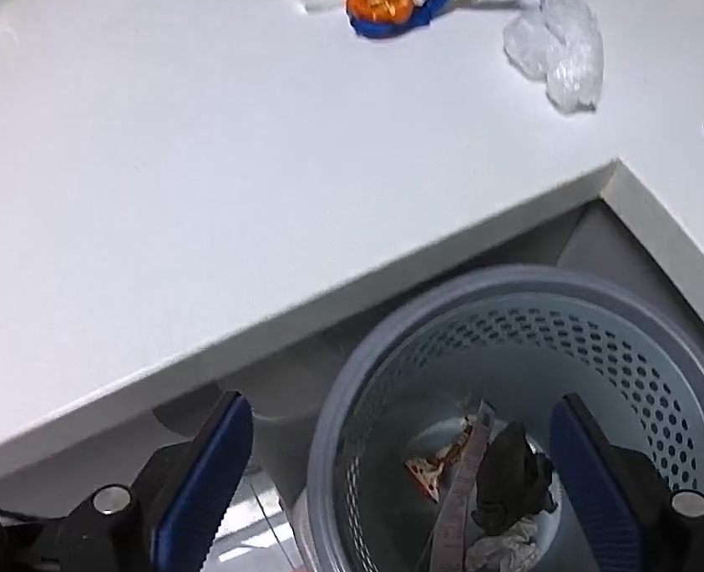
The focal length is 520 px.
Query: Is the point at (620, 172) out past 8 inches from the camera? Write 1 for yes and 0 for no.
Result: 1
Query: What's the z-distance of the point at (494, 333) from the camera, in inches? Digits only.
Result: 14.2
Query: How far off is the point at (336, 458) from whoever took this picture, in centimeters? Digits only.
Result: 26.4
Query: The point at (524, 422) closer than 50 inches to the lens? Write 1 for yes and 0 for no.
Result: 1
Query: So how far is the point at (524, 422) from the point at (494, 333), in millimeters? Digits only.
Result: 184
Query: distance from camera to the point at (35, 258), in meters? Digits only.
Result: 0.243
